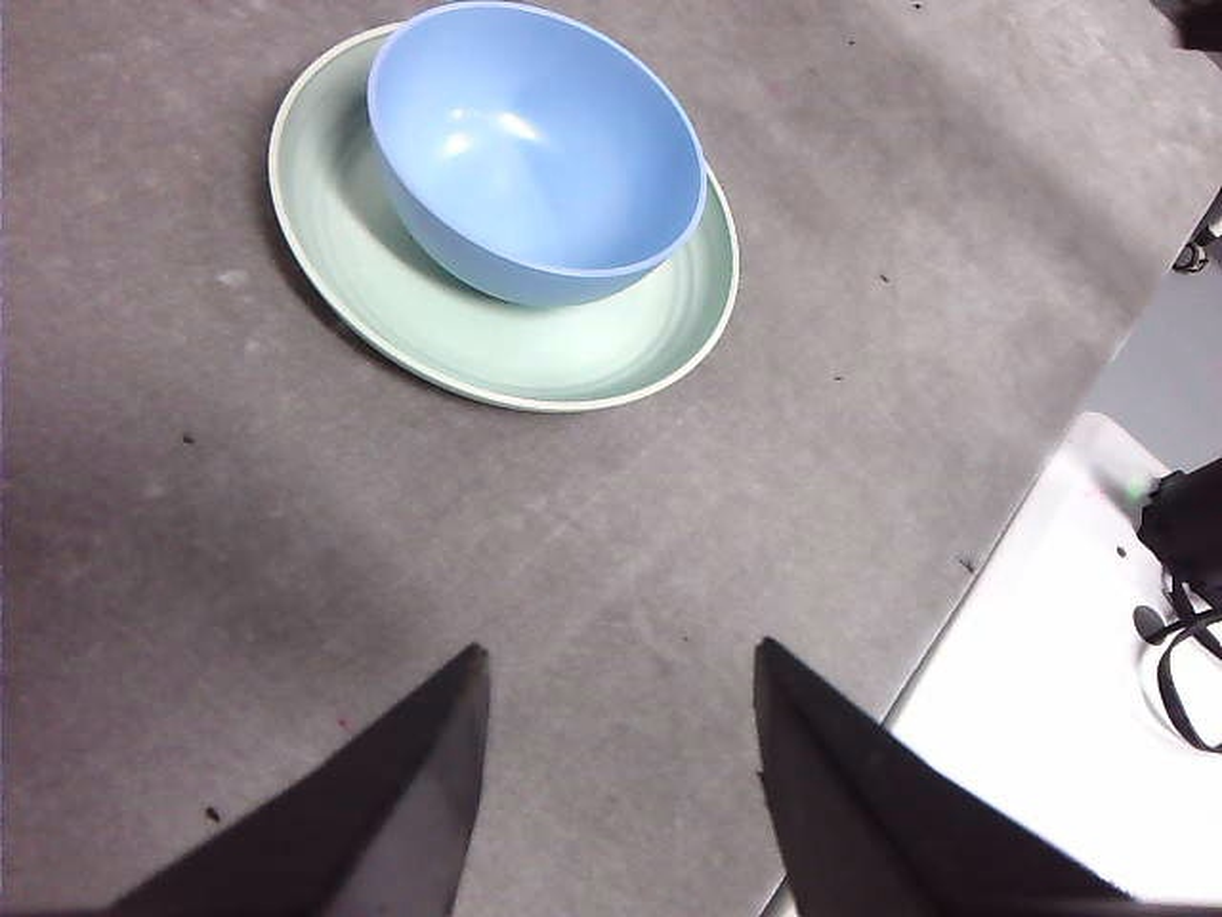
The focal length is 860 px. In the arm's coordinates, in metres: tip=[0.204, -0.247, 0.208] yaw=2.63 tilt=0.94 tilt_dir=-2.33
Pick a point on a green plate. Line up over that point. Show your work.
Green plate: at (608, 352)
Spot straight below the gripper: (442, 844)
Error right in the image ~ 0.048 m
Error up in the image ~ 0.198 m
Image right, in the arm's axes = (cos(yaw), sin(yaw)) = (cos(2.63), sin(2.63)) = (-0.872, 0.490)
Image up, in the arm's axes = (-sin(yaw), cos(yaw)) = (-0.490, -0.872)
Move = error right * image right + error up * image up = 0.048 * (-0.872, 0.490) + 0.198 * (-0.490, -0.872) = (-0.139, -0.149) m
Goal = tip + move = (0.204, -0.247) + (-0.139, -0.149) = (0.065, -0.396) m
Distance to move = sqrt((-0.139)**2 + (-0.149)**2) = 0.204 m
Lined up to begin with (within 0.02 m)? 0.204 >= 0.02, so no
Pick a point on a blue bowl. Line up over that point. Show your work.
Blue bowl: at (545, 163)
Spot straight below the gripper: (442, 844)
Error right in the image ~ 0.013 m
Error up in the image ~ 0.288 m
Image right, in the arm's axes = (cos(yaw), sin(yaw)) = (cos(2.63), sin(2.63)) = (-0.872, 0.490)
Image up, in the arm's axes = (-sin(yaw), cos(yaw)) = (-0.490, -0.872)
Move = error right * image right + error up * image up = 0.013 * (-0.872, 0.490) + 0.288 * (-0.490, -0.872) = (-0.152, -0.245) m
Goal = tip + move = (0.204, -0.247) + (-0.152, -0.245) = (0.052, -0.492) m
Distance to move = sqrt((-0.152)**2 + (-0.245)**2) = 0.288 m
Lined up to begin with (within 0.02 m)? 0.288 >= 0.02, so no
